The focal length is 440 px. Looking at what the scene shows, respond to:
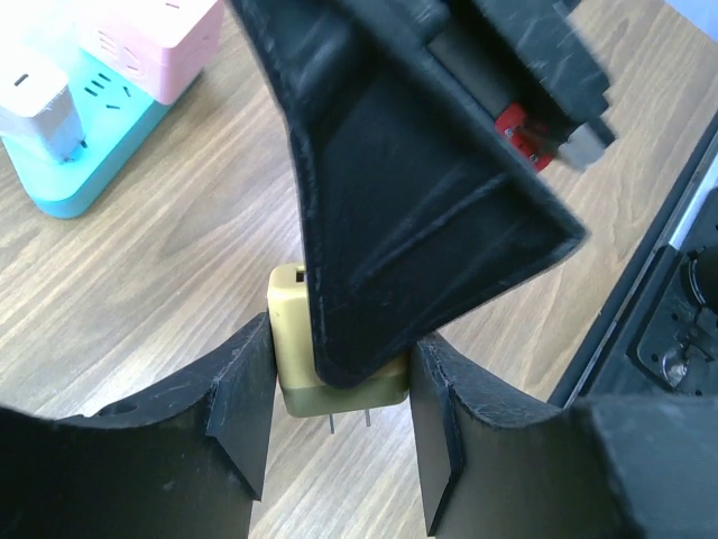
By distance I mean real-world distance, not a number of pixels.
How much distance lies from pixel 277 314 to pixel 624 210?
13.41 inches

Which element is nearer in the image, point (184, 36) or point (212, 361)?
point (212, 361)

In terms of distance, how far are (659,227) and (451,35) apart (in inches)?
14.15

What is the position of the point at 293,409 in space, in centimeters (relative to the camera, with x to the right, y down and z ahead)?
(-2.1, 4.1, 13.5)

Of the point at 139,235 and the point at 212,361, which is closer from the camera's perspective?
the point at 212,361

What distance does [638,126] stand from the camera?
1.278 feet

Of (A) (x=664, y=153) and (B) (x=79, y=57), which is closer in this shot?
(B) (x=79, y=57)

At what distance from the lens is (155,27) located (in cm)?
21.7

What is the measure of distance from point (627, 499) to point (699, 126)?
1.630 ft

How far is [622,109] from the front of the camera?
391 mm

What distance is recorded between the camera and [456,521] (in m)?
0.087

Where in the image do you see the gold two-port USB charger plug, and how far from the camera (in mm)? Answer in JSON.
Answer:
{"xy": [337, 399], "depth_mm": 135}

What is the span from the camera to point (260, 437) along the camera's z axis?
0.410ft

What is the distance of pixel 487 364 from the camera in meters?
0.294

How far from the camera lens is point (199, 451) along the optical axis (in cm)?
7.8

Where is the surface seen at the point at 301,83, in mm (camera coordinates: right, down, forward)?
(-10, -33, 75)

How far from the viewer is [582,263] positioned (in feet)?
1.095

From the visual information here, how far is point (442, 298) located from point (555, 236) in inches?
1.11
